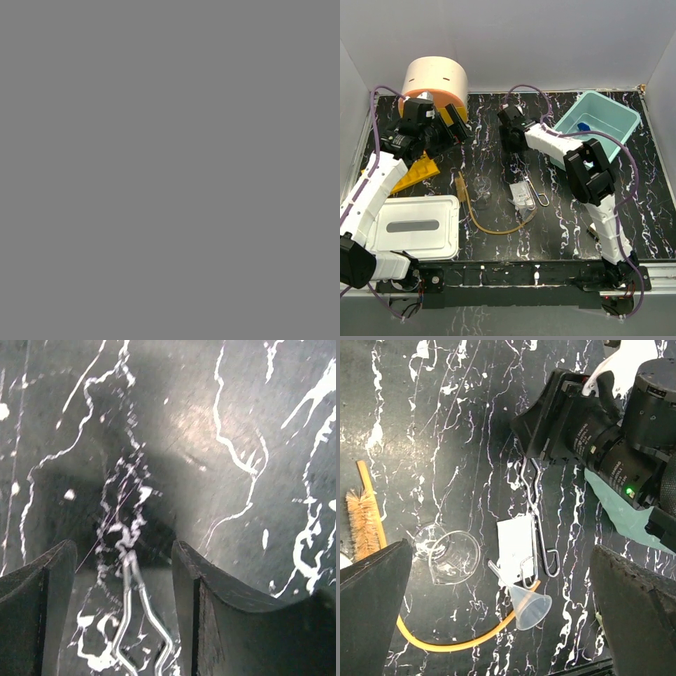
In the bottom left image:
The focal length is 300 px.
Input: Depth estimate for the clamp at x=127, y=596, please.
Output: 165 mm
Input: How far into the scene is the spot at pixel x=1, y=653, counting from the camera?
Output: 60 mm
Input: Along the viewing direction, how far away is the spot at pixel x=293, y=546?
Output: 166 mm
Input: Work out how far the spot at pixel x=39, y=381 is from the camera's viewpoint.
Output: 129 mm
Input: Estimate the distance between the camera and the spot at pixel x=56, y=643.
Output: 102 mm
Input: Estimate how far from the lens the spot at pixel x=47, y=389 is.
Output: 131 mm
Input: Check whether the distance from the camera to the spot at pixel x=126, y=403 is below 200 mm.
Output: yes
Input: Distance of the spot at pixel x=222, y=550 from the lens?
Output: 162 mm
